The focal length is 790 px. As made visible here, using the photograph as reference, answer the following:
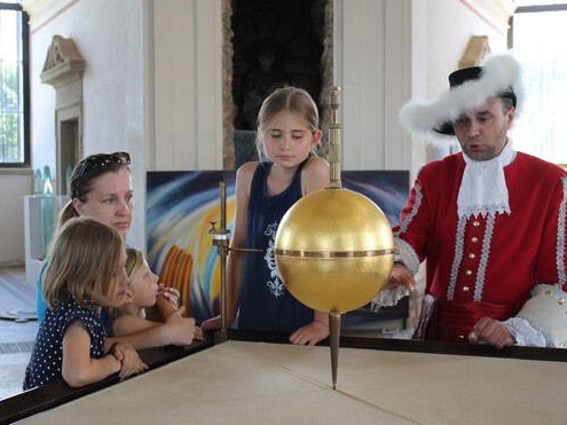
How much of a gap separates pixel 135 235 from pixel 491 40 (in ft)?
22.2

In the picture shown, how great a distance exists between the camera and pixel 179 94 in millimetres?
7114

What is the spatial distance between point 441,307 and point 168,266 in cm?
472

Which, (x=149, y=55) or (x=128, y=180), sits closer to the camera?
(x=128, y=180)

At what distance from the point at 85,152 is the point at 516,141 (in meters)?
7.27

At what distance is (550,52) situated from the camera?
13444 mm

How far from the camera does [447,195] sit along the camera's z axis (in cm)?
265

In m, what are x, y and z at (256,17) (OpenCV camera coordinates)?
(-0.31, -2.19, 8.94)

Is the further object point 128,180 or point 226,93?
point 226,93

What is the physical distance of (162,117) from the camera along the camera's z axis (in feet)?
23.2

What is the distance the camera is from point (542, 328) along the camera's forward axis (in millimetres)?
2156

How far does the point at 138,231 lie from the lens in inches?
293

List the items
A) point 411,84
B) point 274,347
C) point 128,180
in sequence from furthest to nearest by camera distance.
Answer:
point 411,84
point 128,180
point 274,347

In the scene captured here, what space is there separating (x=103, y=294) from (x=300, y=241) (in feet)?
2.92

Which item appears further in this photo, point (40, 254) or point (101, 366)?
point (40, 254)

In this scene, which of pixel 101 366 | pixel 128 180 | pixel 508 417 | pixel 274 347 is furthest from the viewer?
pixel 128 180

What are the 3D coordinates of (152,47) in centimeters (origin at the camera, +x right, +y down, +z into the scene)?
(-116, -146, 704)

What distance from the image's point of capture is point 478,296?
97.9 inches

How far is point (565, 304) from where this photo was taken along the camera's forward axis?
2.23 metres

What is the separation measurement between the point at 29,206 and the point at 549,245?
29.5 ft

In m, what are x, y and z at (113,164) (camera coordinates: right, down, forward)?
(-0.55, -0.16, 2.60)

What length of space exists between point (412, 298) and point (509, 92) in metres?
4.74

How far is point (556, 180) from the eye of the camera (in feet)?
8.14
